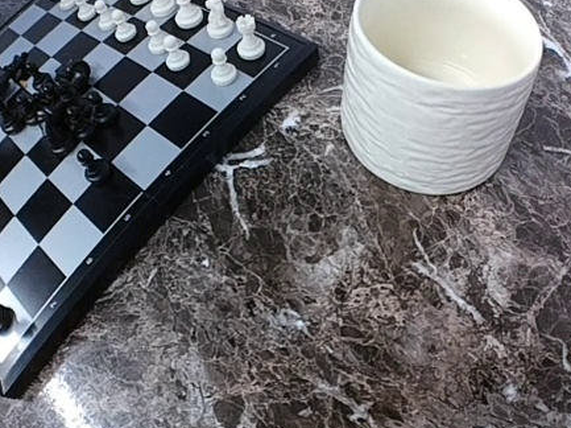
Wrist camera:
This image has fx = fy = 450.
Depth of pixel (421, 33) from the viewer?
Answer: 0.230 m
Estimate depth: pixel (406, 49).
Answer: 0.238 m
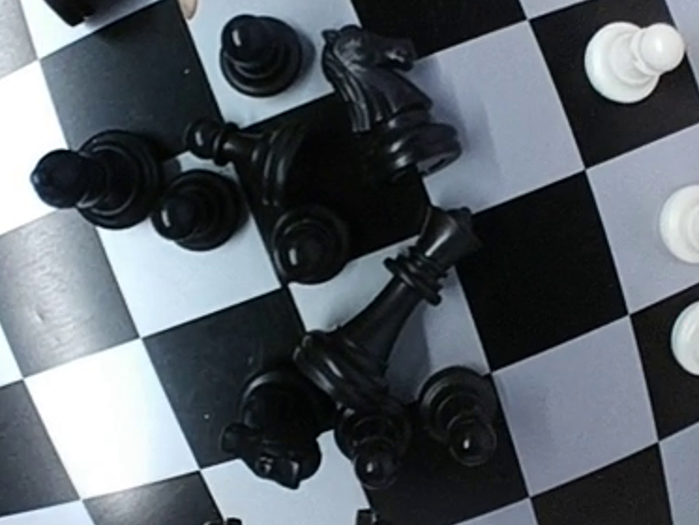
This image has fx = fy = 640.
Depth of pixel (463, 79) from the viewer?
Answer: 0.119 m
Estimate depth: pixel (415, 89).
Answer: 0.110 m
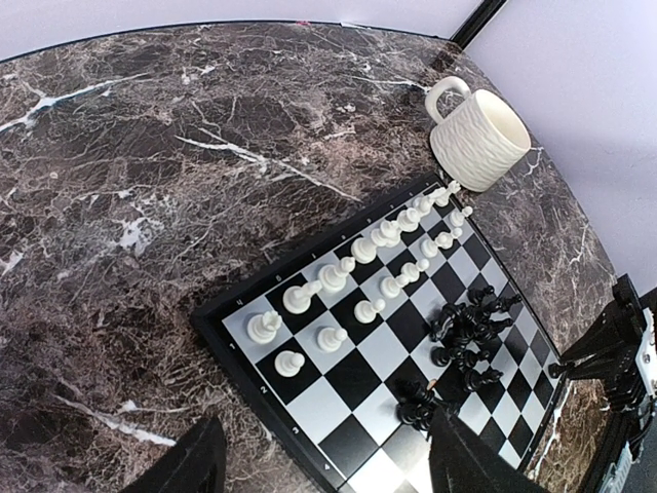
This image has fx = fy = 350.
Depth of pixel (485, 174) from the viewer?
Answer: 0.362 m
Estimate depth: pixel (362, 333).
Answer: 0.237 m
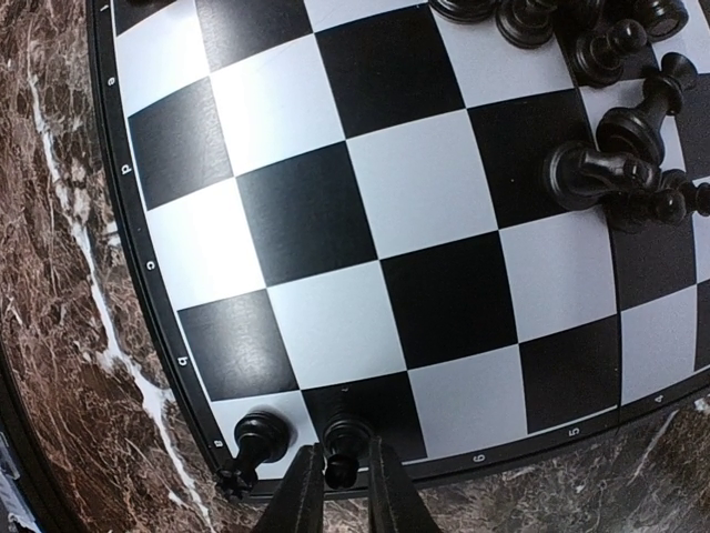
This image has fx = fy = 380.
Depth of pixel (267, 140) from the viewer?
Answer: 0.095 m
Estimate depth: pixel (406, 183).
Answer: 0.092 m
